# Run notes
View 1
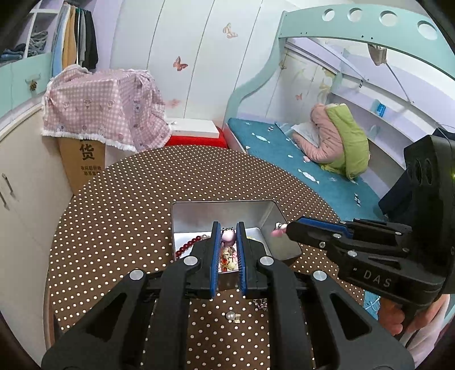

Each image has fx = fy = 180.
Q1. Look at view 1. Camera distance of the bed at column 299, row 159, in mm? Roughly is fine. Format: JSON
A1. {"value_mm": 1242}

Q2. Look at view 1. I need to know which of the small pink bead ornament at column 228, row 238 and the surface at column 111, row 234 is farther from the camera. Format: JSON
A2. {"value": "surface at column 111, row 234"}

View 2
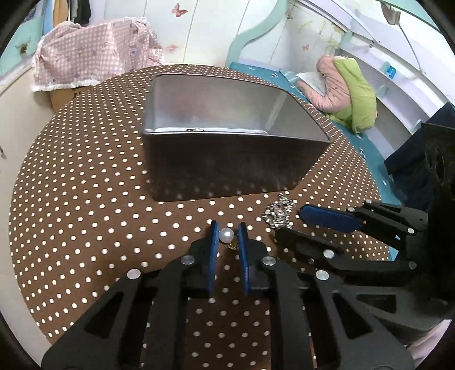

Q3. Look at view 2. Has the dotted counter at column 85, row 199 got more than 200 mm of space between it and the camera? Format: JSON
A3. {"value": false}

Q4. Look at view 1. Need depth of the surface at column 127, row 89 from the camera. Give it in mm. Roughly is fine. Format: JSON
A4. {"value_mm": 724}

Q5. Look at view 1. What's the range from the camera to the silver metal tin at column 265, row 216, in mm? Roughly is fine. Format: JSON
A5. {"value_mm": 263}

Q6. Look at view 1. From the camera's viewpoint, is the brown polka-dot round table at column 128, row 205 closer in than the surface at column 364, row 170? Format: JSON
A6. {"value": true}

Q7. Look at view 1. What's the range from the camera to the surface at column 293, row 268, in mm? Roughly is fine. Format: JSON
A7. {"value_mm": 235}

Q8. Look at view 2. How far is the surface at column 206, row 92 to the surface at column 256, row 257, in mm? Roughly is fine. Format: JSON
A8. {"value_mm": 154}

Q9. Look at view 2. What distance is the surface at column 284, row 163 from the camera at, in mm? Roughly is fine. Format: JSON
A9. {"value_mm": 132}

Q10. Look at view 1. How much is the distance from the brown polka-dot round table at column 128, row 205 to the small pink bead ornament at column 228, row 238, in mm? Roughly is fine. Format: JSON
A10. {"value_mm": 214}

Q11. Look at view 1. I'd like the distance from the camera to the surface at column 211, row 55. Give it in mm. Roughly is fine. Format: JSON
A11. {"value_mm": 1165}

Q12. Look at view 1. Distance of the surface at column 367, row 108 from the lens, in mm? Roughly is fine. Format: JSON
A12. {"value_mm": 1156}

